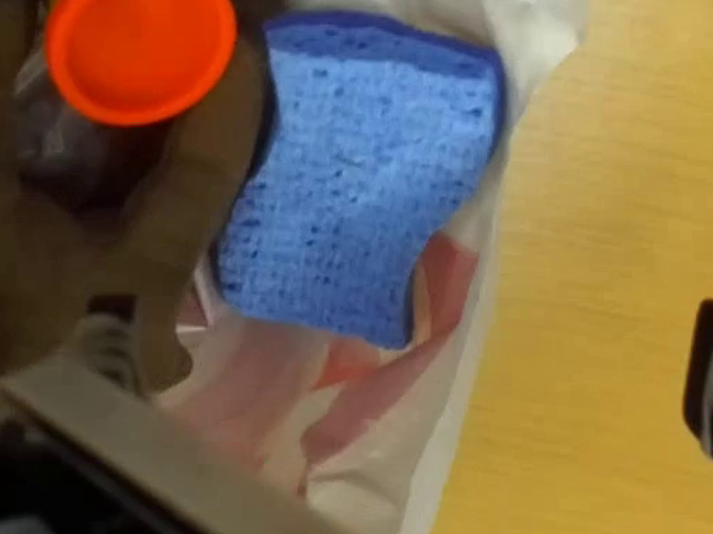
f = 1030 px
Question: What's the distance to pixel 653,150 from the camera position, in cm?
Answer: 36.9

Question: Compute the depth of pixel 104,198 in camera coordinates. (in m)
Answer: 0.312

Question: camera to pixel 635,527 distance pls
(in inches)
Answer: 18.4

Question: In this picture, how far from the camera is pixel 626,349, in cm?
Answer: 41.6

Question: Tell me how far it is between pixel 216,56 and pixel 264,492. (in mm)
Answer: 198

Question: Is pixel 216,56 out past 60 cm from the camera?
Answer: No.

